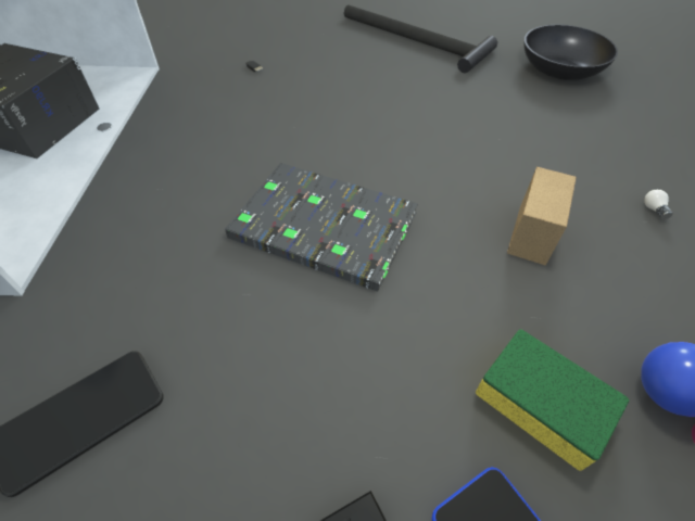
Q: Depth ordering question: the sponge at pixel 553,399 in front of the bulb at pixel 658,203 relative to the camera?
A: Yes.
Q: Of the phone at pixel 75,421 and point 407,213, which has the smaller depth?
A: phone at pixel 75,421
Q: What's the distance to the bowl at pixel 568,51 from the camera position, in millimeters? Just the number.
A: 859
